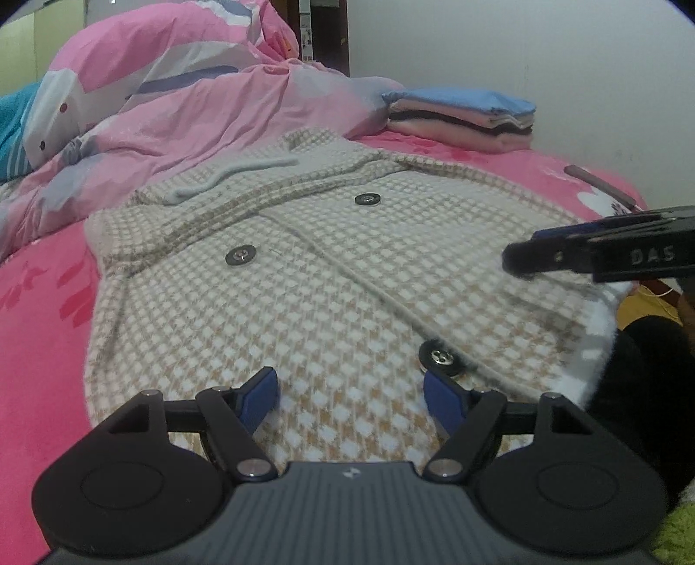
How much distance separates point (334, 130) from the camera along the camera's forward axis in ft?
1.923

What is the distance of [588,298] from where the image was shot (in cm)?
19.4

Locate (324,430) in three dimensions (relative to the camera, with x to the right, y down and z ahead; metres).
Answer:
(-0.011, 0.062, 0.144)

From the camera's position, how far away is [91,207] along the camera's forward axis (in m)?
0.428

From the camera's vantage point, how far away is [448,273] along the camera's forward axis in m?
0.220

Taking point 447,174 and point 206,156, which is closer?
point 447,174

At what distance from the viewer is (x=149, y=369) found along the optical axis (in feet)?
0.583

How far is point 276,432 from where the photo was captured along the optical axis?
5.74 inches

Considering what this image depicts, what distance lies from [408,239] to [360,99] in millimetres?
542

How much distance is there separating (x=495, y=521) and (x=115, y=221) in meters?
0.429

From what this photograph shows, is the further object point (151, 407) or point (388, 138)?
point (388, 138)

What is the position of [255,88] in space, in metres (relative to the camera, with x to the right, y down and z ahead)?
(-0.187, -0.423, 0.543)

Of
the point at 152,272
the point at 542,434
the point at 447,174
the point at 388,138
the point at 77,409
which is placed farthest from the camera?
the point at 388,138

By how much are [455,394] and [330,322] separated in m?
0.103

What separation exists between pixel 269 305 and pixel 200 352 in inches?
2.21

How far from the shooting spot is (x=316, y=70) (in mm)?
613

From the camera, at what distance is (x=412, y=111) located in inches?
25.18
